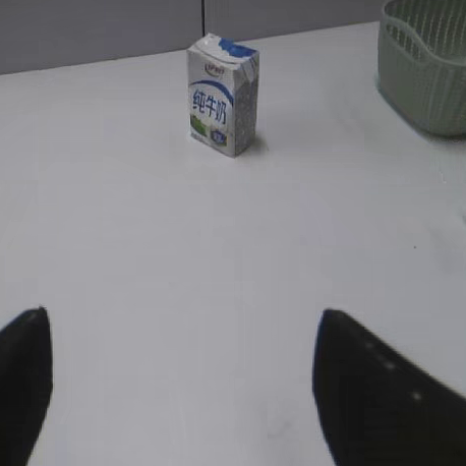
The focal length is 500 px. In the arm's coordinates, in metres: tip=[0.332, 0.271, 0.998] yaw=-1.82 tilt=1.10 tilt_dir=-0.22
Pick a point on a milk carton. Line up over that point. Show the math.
Milk carton: pixel (222, 96)
Where the gripper would land: below the image
Gap right in the image: about 0.039 m
Gap up in the image: about 0.347 m
Image right, in the arm's axes = (cos(yaw), sin(yaw)) = (cos(-1.82), sin(-1.82)) = (-0.247, -0.969)
Image up, in the arm's axes = (-sin(yaw), cos(yaw)) = (0.969, -0.247)
Move = gap right * image right + gap up * image up = 0.039 * (-0.247, -0.969) + 0.347 * (0.969, -0.247) = (0.327, -0.123) m
New position = tip + move = (0.332, 0.271) + (0.327, -0.123) = (0.659, 0.148) m
Length of the move = sqrt(0.327^2 + (-0.123)^2) = 0.349 m
Lined up before moving (within 0.02 m)? 0.349 >= 0.02, so no
